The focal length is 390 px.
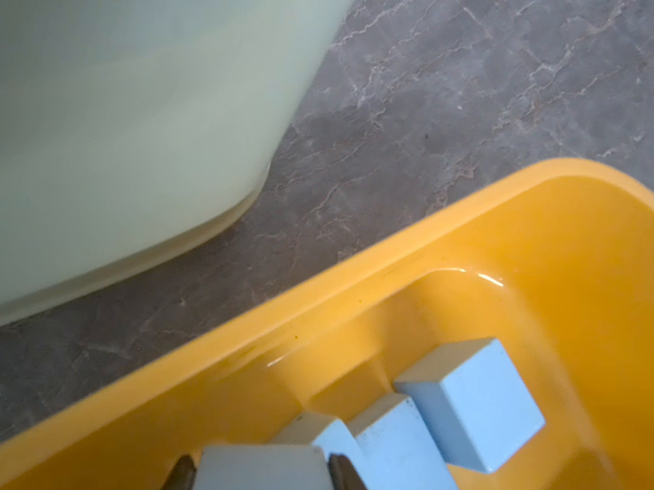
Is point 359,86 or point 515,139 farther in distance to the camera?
point 515,139

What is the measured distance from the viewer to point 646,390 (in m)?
0.167

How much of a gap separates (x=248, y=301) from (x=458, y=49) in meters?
0.181

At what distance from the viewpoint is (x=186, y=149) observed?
0.071 metres

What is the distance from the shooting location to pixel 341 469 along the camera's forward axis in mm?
86

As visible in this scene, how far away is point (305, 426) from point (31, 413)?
86 mm

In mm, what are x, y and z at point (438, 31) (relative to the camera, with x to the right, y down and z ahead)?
(59, -111, 229)

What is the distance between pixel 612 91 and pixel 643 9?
0.292 ft

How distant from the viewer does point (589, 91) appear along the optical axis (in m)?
0.265

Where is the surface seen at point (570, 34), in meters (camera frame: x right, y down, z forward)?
(0.149, -0.124, 0.274)

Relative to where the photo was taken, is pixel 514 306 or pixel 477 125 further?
pixel 477 125

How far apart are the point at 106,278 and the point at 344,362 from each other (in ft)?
0.297

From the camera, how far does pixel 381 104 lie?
0.198 m

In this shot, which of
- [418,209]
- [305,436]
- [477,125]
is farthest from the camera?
[477,125]

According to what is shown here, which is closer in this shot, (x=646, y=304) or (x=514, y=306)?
(x=646, y=304)

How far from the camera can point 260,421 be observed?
0.431ft

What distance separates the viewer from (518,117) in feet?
0.768

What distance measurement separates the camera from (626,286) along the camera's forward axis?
159 mm

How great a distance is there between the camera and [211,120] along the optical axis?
6.7cm

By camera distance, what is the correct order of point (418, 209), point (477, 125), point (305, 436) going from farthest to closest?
point (477, 125)
point (418, 209)
point (305, 436)

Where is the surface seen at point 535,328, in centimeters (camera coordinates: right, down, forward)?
(8.9, 3.5, 18.9)

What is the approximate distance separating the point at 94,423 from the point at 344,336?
0.101m

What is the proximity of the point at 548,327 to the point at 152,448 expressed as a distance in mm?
167
